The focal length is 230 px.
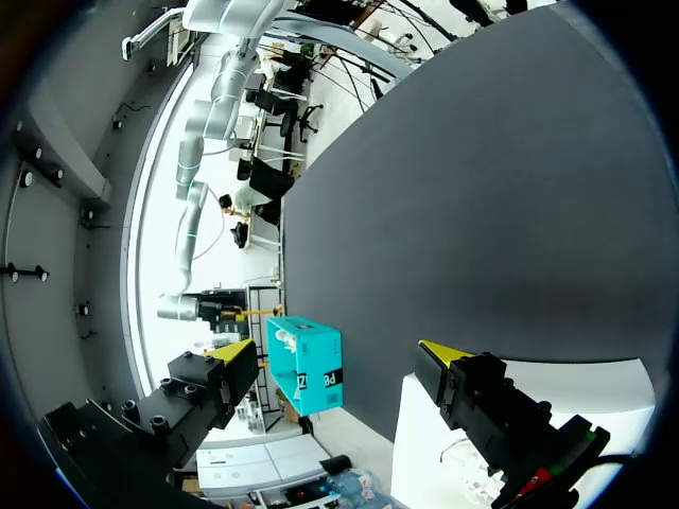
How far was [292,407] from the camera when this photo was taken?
289.5cm

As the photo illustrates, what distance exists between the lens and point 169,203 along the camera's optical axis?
2.634m

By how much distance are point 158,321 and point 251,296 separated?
5.257ft

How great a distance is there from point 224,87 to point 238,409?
155.93 inches

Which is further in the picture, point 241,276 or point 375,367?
point 241,276

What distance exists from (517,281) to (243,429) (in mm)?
3893

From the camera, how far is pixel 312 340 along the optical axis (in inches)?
25.43

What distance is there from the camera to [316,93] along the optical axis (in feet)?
9.530

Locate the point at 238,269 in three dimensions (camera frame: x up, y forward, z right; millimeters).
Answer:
(-147, 3133, -1490)

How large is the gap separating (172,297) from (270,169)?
2.153m

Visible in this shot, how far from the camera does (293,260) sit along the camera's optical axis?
110.3 centimetres

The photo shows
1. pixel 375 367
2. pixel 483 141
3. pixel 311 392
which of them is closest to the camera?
pixel 483 141

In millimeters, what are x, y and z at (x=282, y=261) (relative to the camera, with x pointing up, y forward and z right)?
(-8, 1270, -317)

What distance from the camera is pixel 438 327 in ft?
1.278

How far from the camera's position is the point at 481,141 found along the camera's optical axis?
301 mm

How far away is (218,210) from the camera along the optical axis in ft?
9.957

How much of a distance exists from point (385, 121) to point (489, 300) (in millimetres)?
514

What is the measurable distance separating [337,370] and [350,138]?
0.776 meters

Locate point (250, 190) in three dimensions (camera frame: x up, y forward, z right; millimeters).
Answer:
(839, 2464, -1041)

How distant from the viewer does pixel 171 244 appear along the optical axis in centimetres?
263.9

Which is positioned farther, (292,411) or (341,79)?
(292,411)

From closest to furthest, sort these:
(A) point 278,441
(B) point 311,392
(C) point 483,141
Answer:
(C) point 483,141, (B) point 311,392, (A) point 278,441

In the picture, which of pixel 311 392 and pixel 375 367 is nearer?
pixel 375 367
